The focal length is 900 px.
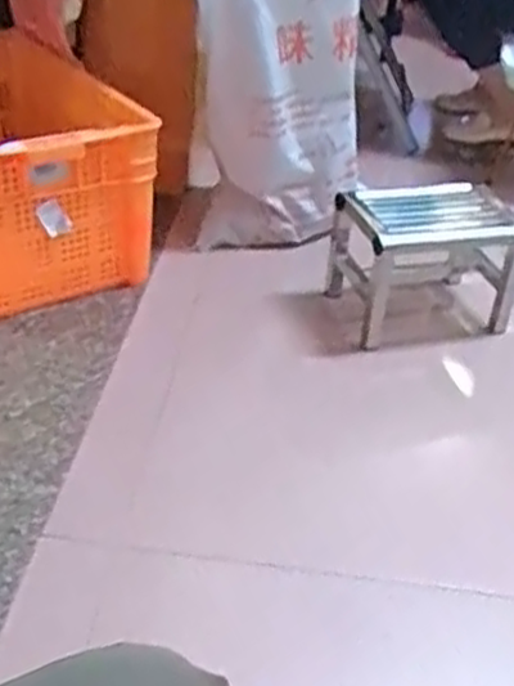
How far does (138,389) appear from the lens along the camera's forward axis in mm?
1409

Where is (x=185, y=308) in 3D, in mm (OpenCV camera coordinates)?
(-129, -62, 1639)

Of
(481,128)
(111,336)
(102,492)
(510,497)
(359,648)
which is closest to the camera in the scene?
(359,648)

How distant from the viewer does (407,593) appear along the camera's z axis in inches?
41.69

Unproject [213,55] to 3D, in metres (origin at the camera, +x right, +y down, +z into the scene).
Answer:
(-0.085, -0.572, 1.822)

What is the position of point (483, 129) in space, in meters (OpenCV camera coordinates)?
(0.605, -0.568, 2.388)

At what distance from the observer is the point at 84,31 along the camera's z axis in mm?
2039

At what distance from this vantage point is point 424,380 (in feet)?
5.450

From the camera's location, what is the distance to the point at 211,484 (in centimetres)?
122.4

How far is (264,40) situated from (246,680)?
3.865ft

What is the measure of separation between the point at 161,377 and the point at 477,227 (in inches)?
27.88

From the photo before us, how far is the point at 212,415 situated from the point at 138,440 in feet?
0.394

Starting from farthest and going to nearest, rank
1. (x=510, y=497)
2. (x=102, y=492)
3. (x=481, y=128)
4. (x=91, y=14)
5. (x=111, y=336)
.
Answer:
(x=481, y=128), (x=91, y=14), (x=111, y=336), (x=510, y=497), (x=102, y=492)

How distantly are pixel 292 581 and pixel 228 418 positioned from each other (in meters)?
0.322

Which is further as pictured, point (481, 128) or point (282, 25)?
point (481, 128)

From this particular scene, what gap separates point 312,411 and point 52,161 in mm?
616

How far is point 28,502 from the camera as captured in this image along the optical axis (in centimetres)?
120.9

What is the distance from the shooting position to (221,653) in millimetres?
1046

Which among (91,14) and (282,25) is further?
(91,14)

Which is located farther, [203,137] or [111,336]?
[203,137]

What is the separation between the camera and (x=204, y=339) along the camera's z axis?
157.7 centimetres

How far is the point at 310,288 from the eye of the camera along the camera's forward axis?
1797 millimetres

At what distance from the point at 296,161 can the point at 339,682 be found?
1.107m
